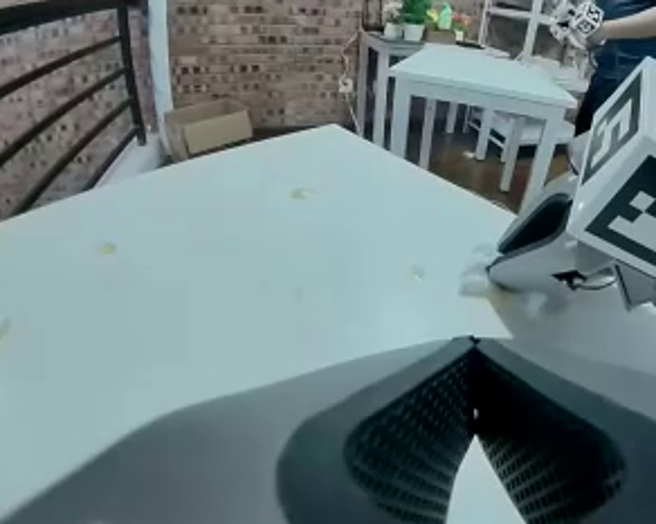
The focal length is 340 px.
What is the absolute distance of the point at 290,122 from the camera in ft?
7.598

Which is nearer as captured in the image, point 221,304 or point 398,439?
point 398,439

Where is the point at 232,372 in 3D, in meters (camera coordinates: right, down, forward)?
(-0.061, 0.069, 0.231)

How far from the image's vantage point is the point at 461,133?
7.792 ft

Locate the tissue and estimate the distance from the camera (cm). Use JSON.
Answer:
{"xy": [481, 275], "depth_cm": 25.8}

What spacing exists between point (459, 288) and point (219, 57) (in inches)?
89.63

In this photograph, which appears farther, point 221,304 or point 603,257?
point 221,304

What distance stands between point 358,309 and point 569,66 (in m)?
2.964

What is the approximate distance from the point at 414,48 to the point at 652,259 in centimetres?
174.2

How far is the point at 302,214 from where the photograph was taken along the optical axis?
353 millimetres

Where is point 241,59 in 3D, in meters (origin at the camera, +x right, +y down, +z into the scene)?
(-0.621, -1.201, 2.005)

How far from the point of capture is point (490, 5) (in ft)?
5.762

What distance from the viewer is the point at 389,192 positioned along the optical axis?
377mm

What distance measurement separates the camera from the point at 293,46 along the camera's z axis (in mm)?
1975

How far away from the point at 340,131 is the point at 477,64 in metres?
0.963

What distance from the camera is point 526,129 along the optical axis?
1832mm

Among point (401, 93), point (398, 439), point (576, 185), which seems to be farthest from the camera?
point (401, 93)

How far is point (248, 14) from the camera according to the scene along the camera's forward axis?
182.8cm

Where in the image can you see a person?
[623,14]
